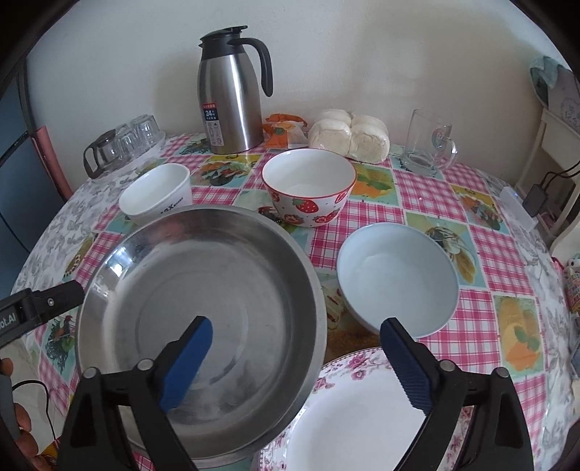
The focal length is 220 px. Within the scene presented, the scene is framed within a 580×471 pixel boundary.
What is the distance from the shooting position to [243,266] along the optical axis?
203mm

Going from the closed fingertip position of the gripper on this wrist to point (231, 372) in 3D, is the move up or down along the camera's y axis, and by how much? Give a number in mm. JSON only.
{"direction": "down", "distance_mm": 52}

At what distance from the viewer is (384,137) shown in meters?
0.324

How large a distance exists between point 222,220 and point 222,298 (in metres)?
0.078

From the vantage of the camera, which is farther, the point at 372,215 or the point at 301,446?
the point at 372,215

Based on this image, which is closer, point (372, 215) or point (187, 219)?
point (187, 219)

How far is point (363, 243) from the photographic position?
20.2 cm

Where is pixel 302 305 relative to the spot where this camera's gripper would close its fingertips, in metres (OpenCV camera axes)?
(0.005, 0.000, 0.033)

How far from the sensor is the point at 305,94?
1.414ft

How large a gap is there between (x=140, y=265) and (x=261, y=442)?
203 millimetres

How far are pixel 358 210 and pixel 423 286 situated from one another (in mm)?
146

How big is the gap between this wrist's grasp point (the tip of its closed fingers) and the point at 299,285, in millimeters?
43

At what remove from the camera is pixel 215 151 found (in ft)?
1.380

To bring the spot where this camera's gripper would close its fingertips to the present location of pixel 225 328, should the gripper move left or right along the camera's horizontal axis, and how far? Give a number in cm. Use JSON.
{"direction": "left", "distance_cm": 5.8}

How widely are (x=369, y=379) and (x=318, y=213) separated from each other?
175 millimetres

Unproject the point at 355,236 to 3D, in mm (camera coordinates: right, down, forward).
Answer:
(55, -17, 195)

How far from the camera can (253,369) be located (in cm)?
15.2

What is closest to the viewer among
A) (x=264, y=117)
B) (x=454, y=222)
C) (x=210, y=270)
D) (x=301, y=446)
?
(x=301, y=446)

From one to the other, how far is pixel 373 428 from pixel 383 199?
29.3 cm

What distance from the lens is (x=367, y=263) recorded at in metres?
0.206

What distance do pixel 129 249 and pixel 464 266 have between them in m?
0.402

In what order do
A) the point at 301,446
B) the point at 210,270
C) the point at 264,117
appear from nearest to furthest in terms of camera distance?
the point at 301,446, the point at 210,270, the point at 264,117

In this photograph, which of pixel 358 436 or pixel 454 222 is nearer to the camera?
pixel 358 436

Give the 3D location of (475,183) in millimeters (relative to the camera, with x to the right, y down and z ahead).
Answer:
(399, -158, 351)

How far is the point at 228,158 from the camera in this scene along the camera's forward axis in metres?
0.402

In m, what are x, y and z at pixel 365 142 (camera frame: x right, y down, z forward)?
(0.125, -0.196, 0.338)

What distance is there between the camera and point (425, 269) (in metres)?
0.191
